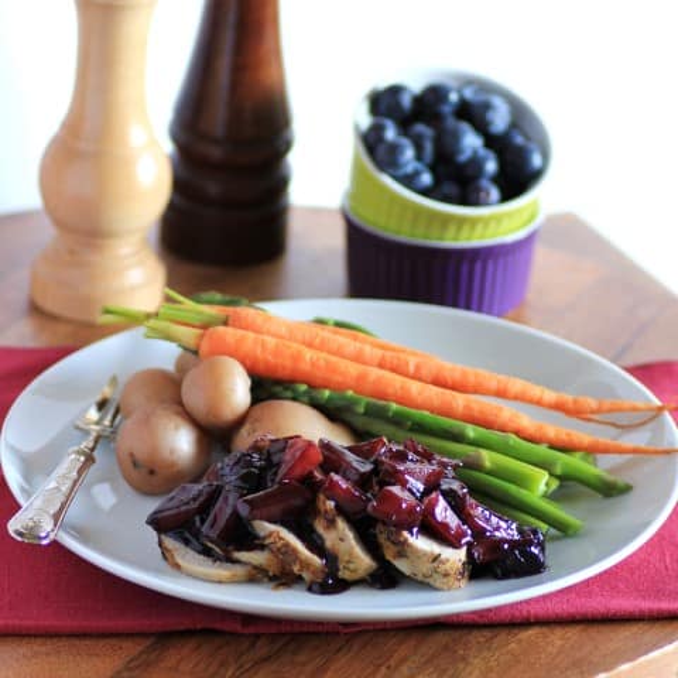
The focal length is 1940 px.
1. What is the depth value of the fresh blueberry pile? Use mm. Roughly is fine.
894
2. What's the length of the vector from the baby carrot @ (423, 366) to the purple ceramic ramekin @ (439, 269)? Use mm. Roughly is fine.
100
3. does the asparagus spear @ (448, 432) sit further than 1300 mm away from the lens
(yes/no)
no
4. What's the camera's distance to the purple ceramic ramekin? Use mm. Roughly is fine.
895
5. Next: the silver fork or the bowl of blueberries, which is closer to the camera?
silver fork
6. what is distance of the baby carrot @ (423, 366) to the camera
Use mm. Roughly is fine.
805
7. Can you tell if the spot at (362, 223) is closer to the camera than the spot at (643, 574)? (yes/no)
no
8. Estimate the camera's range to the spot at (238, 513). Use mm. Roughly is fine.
674
